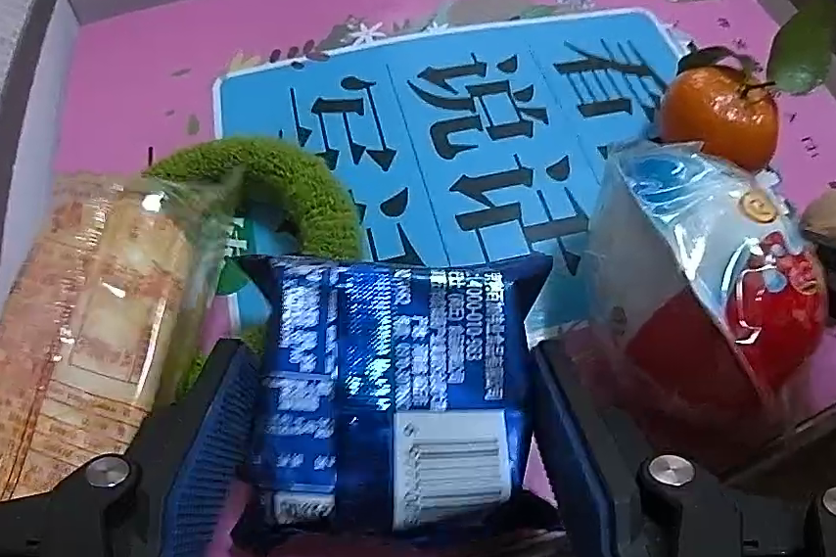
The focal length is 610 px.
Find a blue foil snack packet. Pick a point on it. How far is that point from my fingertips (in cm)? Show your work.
Where the fingertips would meet: pixel (395, 355), depth: about 13.1 cm
Blue foil snack packet: pixel (392, 424), depth: about 9.8 cm
Ahead = object depth - fingertip depth = 9.8 - 13.1 = -3.3 cm
Right of the fingertips: about -0.1 cm
Down from the fingertips: about 0.4 cm
Straight-line distance = sqrt(ahead^2 + right^2 + down^2) = sqrt((-3.3)^2 + (-0.1)^2 + 0.4^2) = 3.3 cm
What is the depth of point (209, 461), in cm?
8.5
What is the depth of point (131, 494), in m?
0.069
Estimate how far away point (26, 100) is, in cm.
17.2
